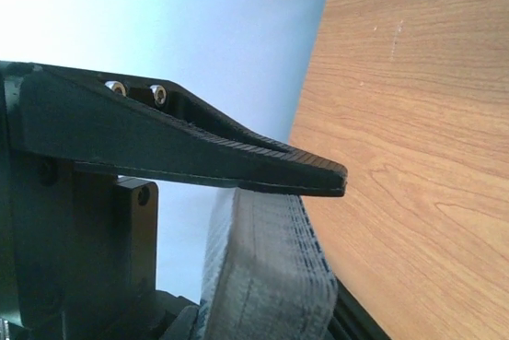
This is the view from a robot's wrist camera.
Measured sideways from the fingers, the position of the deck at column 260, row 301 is 0.1 inches right.
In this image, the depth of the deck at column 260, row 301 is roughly 2.1 inches.
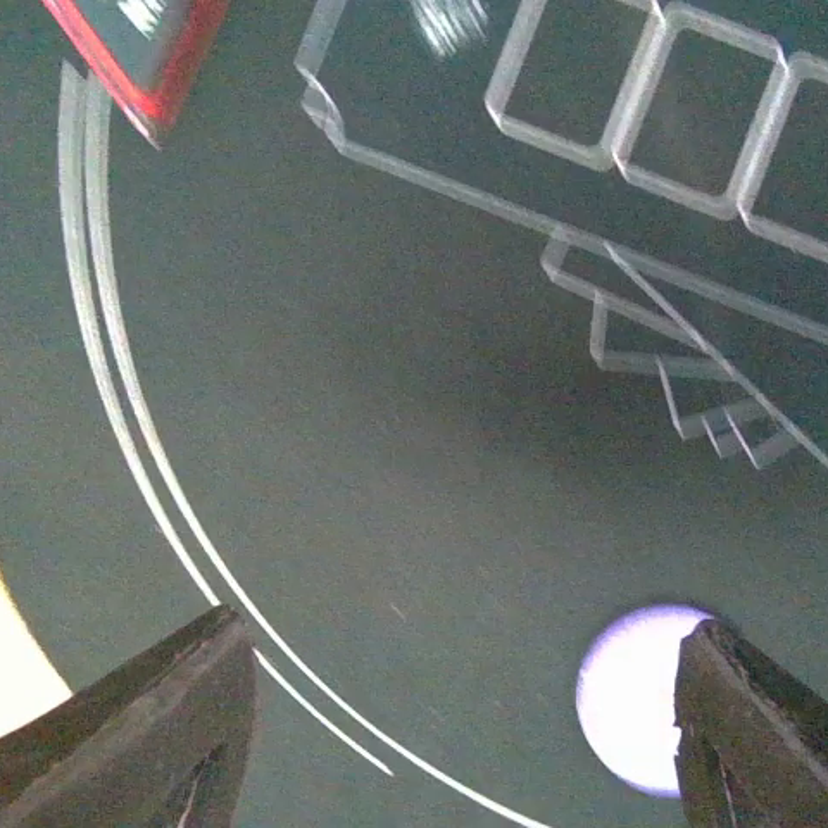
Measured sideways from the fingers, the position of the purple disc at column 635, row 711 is 1.7 inches right.
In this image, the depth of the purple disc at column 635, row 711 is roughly 6.9 inches.
